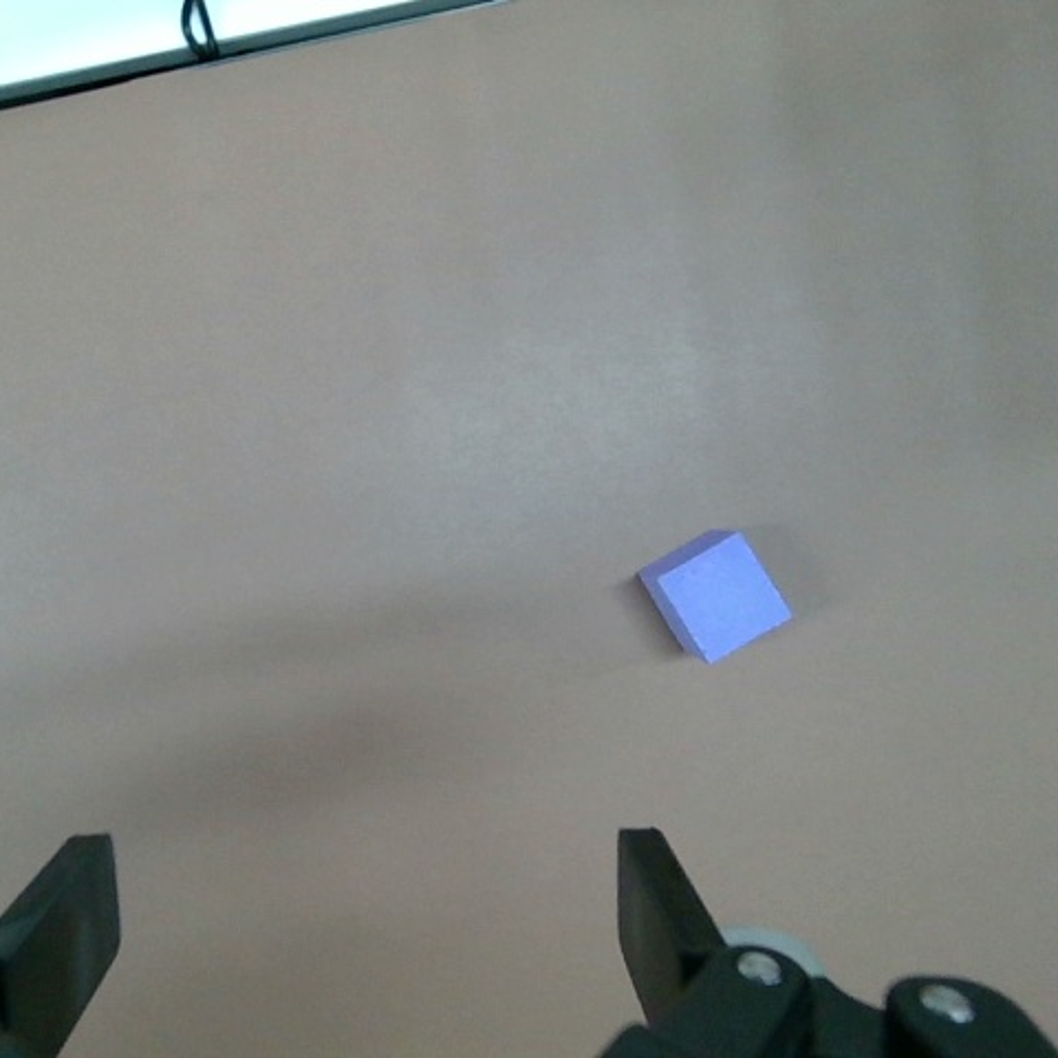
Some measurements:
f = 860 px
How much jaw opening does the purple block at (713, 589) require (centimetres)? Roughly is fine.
6 centimetres
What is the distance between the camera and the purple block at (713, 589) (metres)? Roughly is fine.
0.51 metres
